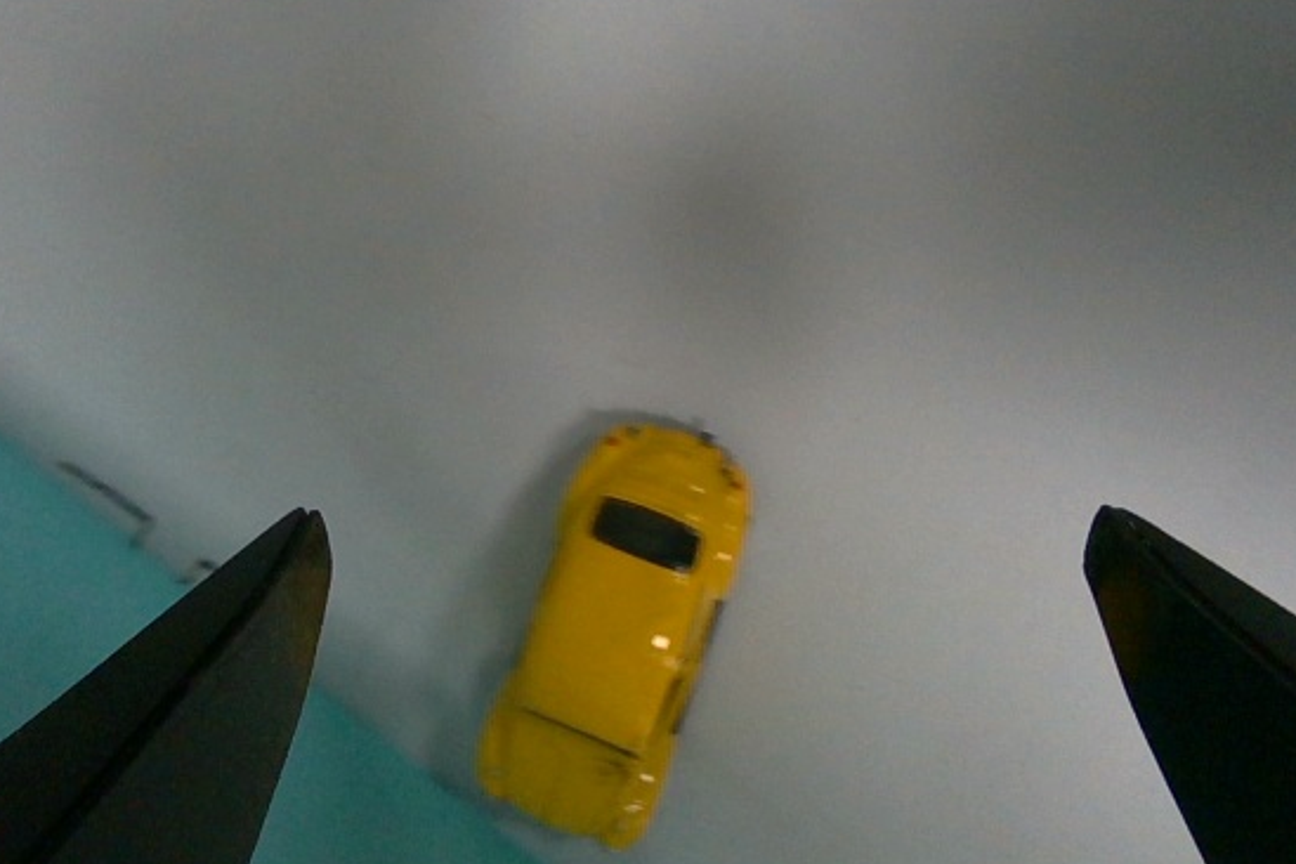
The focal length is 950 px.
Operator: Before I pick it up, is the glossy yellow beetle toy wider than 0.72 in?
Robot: yes
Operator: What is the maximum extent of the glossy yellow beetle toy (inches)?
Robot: ~3.8 in
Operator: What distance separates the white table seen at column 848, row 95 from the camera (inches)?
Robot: ~9.5 in
